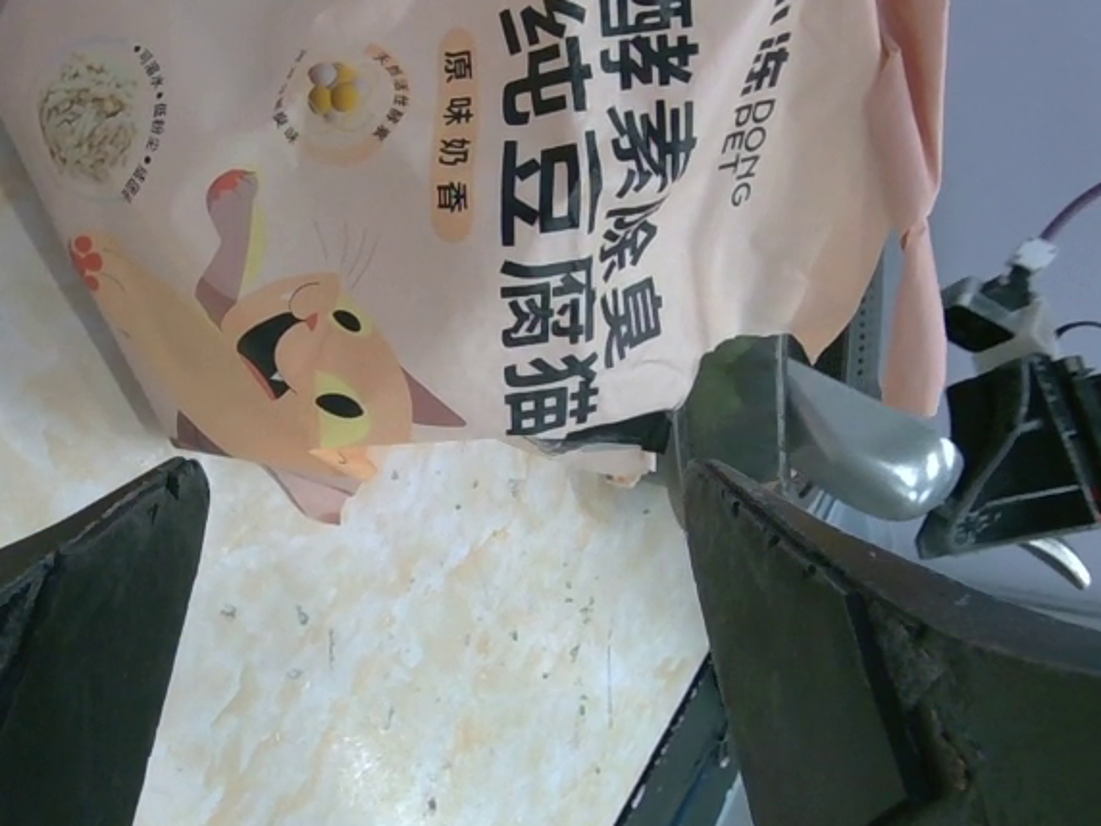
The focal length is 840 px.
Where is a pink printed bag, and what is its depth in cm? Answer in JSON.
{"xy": [455, 158], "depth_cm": 20.9}
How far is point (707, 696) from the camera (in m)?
0.65
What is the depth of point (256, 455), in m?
0.29
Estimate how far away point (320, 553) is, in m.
0.38
